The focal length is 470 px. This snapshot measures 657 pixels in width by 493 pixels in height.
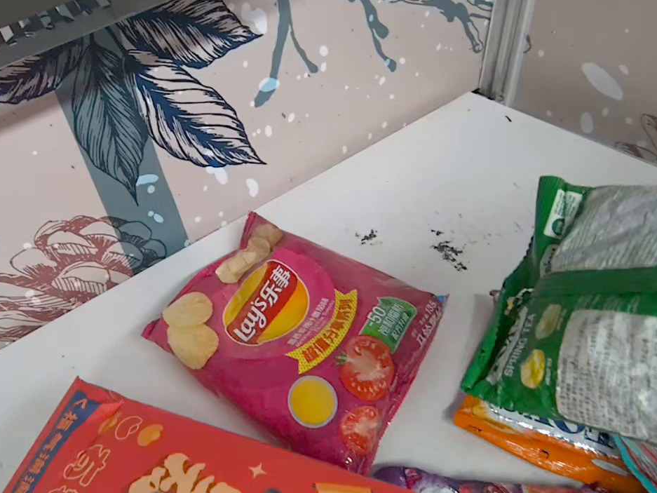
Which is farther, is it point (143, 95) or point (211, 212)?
point (211, 212)

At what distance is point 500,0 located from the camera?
78.6 cm

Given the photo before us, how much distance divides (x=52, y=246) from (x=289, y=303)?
0.968 feet

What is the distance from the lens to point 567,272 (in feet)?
0.897

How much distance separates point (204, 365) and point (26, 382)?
229mm

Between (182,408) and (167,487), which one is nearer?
(167,487)

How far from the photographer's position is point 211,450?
0.302 meters

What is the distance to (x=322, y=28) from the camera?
621mm

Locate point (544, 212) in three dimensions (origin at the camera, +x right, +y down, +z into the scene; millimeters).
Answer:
(116, -18, 307)

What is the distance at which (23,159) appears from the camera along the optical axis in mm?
446

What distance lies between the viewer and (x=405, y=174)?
0.705m

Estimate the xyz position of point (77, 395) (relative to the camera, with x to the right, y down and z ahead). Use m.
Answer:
(-0.192, 0.108, 0.331)

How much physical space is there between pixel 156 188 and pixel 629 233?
47.3cm

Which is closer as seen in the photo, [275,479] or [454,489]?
[275,479]

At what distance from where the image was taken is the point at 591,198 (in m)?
0.295

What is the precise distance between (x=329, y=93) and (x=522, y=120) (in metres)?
0.291

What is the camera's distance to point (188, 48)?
0.515 m

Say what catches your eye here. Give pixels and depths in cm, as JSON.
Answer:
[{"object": "orange pack", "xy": [538, 447], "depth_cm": 43.0}]
